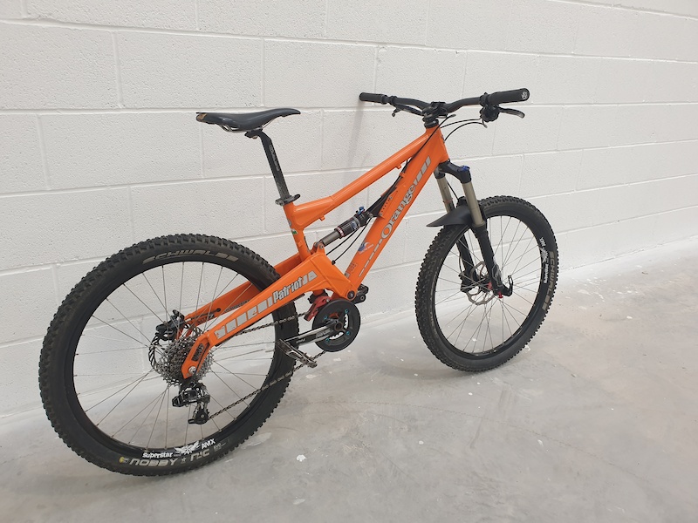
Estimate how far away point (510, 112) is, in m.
1.381
